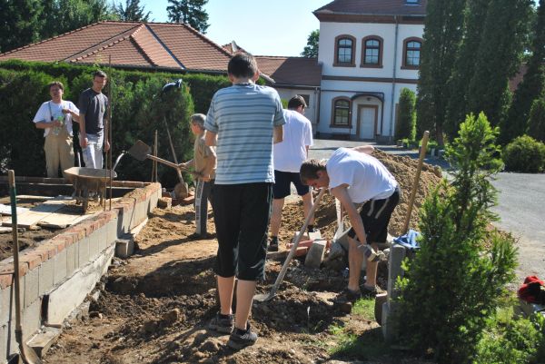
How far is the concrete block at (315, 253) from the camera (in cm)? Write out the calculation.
Edges: (321, 239), (311, 268)
Actual span ≈ 28.6 cm
Span in pixels = √((321 - 311)² + (268 - 239)²) = 31 px
Focal length ≈ 660 px
Depth = focal length × actual span / span in pixels = 660 × 28.6 / 31 = 608.9 cm
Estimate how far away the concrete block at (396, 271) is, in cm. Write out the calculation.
Edges: (398, 244), (391, 299)
Actual span ≈ 39.5 cm
Span in pixels = √((398 - 391)² + (299 - 244)²) = 55 px
Depth = focal length × actual span / span in pixels = 660 × 39.5 / 55 = 474.0 cm
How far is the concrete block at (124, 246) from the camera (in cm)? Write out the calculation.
Edges: (124, 235), (124, 258)
Actual span ≈ 25.1 cm
Span in pixels = 258 - 235 = 23 px
Depth = focal length × actual span / span in pixels = 660 × 25.1 / 23 = 720.3 cm
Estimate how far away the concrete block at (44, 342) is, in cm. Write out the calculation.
Edges: (61, 329), (36, 353)
Actual span ≈ 24.8 cm
Span in pixels = √((61 - 36)² + (353 - 329)²) = 35 px
Depth = focal length × actual span / span in pixels = 660 × 24.8 / 35 = 467.7 cm
